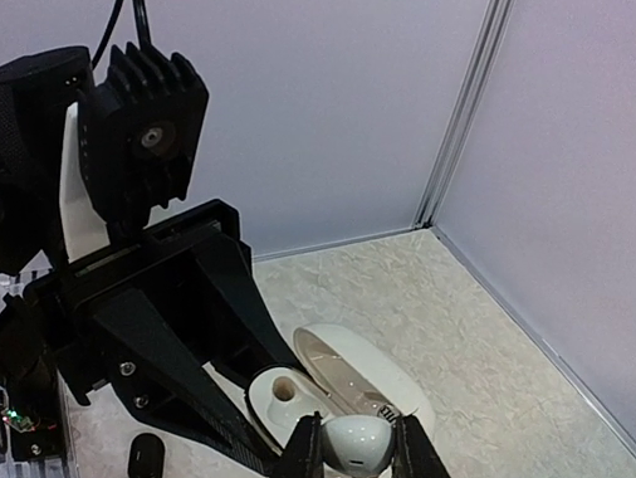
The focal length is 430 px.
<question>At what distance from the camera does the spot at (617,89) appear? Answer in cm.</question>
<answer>48.5 centimeters.</answer>
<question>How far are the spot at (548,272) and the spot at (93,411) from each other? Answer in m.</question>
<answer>0.717 meters.</answer>
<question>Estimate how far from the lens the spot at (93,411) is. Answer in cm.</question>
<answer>45.3 centimeters.</answer>
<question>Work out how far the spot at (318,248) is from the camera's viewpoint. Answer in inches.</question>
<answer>30.8 inches.</answer>
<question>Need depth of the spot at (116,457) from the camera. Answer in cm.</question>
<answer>41.6 centimeters.</answer>
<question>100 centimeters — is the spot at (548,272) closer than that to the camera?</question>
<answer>Yes.</answer>
